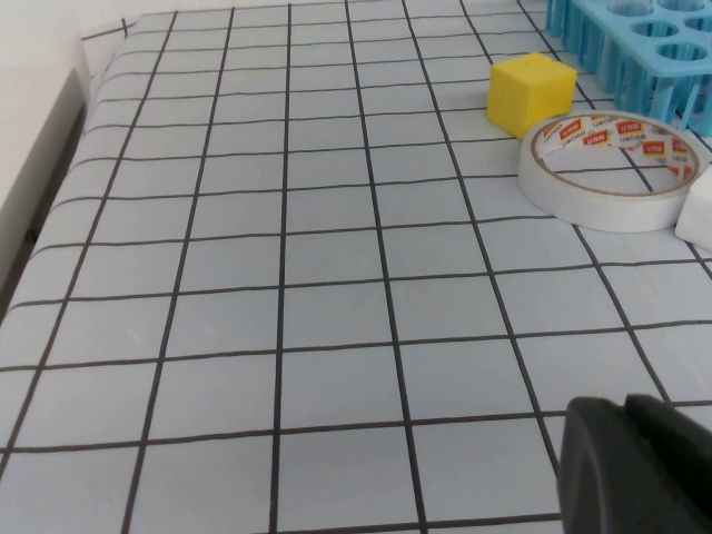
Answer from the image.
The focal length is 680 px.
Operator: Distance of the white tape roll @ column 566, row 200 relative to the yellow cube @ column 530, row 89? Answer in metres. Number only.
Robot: 0.084
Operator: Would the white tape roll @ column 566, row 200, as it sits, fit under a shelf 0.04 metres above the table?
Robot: yes
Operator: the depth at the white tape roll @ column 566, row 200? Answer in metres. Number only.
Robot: 0.346
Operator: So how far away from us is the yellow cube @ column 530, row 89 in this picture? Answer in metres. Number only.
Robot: 0.393
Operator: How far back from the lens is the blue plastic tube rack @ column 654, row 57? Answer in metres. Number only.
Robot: 0.380
